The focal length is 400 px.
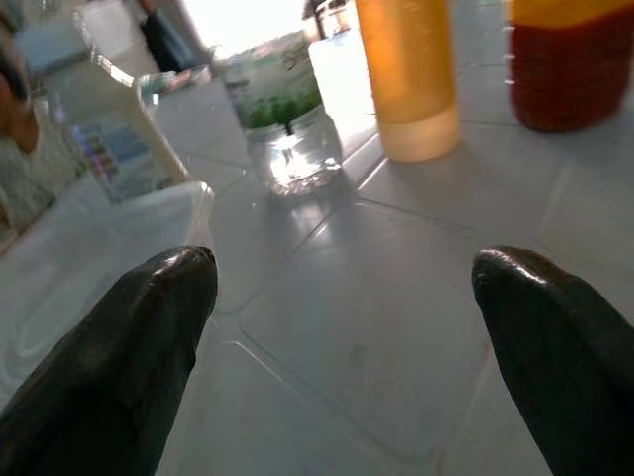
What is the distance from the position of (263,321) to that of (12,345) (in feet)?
0.530

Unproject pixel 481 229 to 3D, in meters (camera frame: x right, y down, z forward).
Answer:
(0.082, -0.001, 0.199)

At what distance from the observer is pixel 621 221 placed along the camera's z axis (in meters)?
0.175

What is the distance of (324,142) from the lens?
0.843 ft

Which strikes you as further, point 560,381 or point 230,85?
point 230,85

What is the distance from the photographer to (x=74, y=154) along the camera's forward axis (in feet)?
0.860

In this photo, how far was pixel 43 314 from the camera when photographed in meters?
0.251

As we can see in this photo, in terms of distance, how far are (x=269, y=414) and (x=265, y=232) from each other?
0.129 metres

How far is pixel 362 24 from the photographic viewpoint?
0.235m

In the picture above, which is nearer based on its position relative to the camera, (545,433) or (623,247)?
(545,433)

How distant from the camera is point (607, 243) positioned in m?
0.167

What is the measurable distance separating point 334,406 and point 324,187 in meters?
0.167

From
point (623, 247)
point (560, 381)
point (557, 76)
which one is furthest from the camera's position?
point (557, 76)

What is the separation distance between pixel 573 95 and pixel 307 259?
0.182 meters

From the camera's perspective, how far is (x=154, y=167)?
0.267 m

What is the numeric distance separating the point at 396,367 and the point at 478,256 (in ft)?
0.228

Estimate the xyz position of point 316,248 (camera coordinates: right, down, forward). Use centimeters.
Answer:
(0.0, 0.9, 22.8)

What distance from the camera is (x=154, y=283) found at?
0.072 meters

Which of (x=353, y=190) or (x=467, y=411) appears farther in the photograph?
(x=353, y=190)

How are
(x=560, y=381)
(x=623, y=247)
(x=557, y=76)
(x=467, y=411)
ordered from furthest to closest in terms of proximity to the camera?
(x=557, y=76), (x=623, y=247), (x=467, y=411), (x=560, y=381)

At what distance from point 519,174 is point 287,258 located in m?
0.140

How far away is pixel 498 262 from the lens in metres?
0.089

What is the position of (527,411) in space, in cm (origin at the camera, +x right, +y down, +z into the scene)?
(4.1, 3.5, 7.8)
